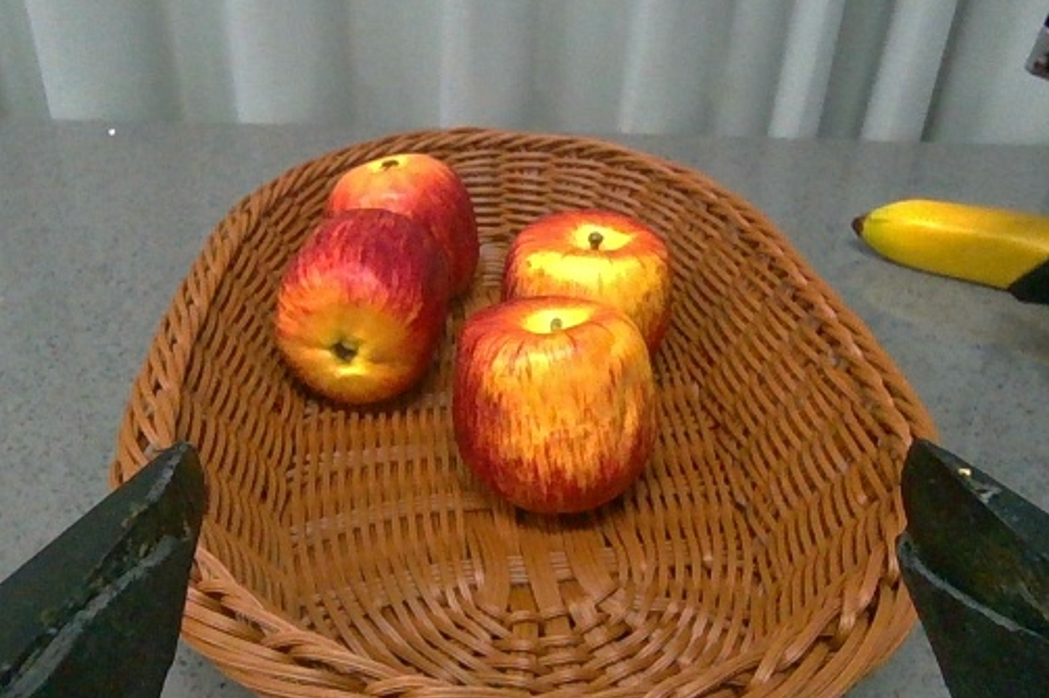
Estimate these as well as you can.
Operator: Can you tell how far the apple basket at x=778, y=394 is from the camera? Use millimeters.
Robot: 298 millimeters or so.
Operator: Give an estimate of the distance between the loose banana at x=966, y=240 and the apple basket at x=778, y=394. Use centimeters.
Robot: 22.2 centimeters or so.
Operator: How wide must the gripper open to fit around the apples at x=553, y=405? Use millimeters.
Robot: Around 65 millimeters, I'd say.
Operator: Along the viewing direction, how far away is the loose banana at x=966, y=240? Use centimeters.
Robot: Roughly 44.2 centimeters from the viewpoint.
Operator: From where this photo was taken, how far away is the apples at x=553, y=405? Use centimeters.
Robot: Around 25.4 centimeters.
